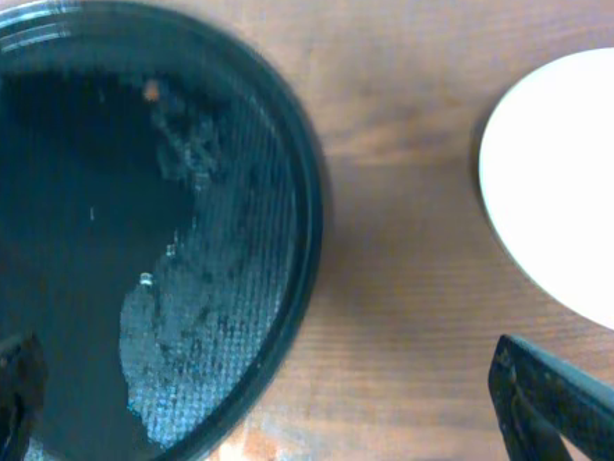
(1) Would you say the plates at <600, 181> is less than 40 centimeters from the gripper's fingertips? True or false?
Solution: true
(2) Would you say the round tray at <307, 238> is less than 12 centimeters from the gripper's fingertips? True or false?
Solution: false
